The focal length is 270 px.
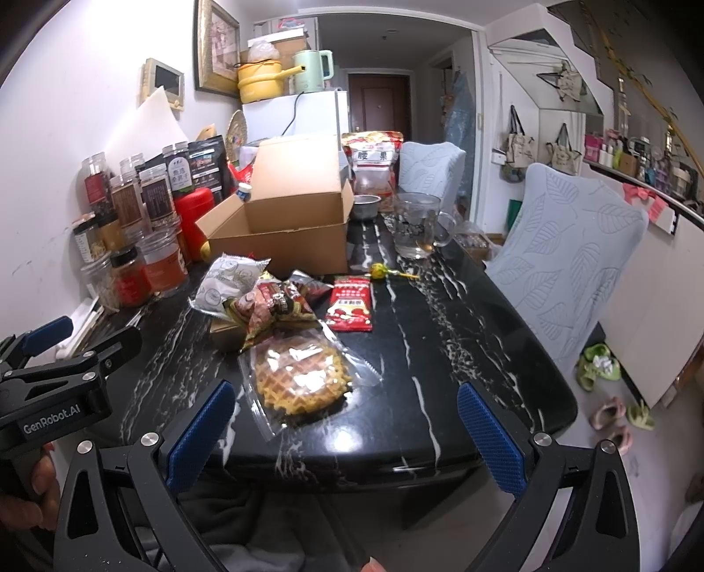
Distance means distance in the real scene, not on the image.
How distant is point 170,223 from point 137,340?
419 millimetres

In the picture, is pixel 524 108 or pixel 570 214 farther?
pixel 524 108

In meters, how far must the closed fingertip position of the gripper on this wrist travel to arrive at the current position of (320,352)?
0.14

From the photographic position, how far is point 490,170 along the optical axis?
1.77m

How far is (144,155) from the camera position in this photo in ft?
1.57

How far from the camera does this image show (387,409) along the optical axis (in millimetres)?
238

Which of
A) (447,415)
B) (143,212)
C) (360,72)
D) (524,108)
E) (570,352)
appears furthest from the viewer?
(360,72)

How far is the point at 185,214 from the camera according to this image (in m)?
0.47

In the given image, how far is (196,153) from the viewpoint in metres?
0.52

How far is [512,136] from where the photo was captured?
1.53 metres

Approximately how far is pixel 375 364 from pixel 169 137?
828mm

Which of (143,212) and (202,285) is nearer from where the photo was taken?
(202,285)

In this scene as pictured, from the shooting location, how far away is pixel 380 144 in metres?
0.66

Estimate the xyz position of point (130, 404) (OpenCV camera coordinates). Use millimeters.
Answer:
(-262, 125, 233)

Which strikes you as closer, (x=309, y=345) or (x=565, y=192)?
(x=309, y=345)

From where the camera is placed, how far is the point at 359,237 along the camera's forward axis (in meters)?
0.58

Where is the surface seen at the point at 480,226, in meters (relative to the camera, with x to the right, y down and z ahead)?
(1.147, -0.634, 2.056)

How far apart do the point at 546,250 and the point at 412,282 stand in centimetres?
47.1

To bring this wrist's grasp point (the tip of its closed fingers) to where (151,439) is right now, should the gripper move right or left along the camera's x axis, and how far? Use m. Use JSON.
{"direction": "left", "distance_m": 0.063}

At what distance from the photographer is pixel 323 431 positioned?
222 millimetres

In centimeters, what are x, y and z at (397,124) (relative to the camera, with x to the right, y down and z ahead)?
(74.9, -257.5, 332.2)

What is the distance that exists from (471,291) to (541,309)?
347 mm

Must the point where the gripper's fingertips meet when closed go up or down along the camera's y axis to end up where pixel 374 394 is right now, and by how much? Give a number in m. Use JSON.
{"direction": "down", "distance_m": 0.055}

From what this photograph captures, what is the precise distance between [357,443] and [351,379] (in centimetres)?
6.3

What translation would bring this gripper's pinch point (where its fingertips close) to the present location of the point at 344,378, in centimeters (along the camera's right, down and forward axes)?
(-0.3, 3.8, 12.1)

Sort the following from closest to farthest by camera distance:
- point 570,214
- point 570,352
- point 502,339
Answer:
point 502,339, point 570,352, point 570,214

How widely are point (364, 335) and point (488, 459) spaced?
9.97 inches
